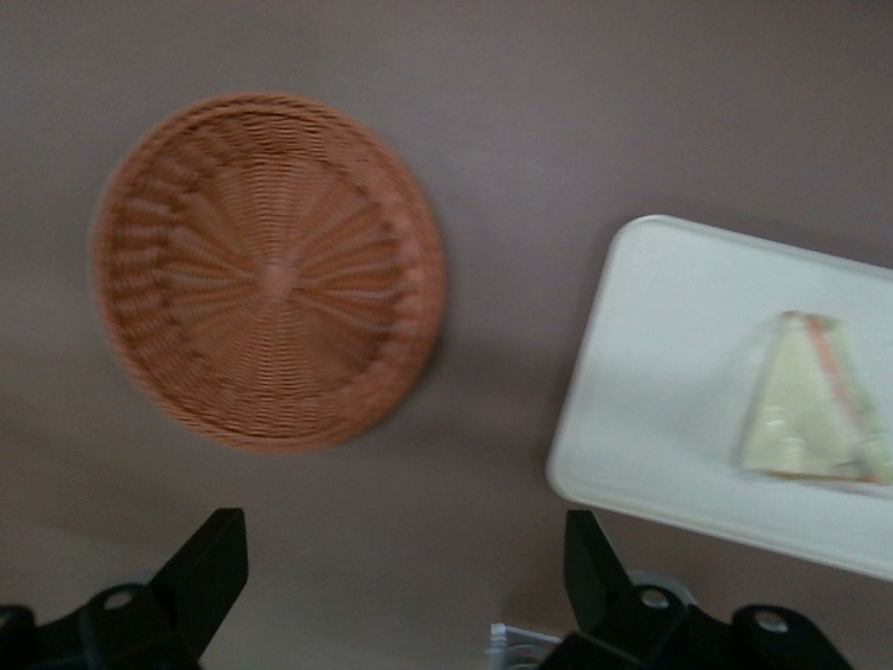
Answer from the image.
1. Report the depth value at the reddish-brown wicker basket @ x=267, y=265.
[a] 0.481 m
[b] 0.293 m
a
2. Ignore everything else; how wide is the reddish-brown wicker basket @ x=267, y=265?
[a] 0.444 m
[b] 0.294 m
b
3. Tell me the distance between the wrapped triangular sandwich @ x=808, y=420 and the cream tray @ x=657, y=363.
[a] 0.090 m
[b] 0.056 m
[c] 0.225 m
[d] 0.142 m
d
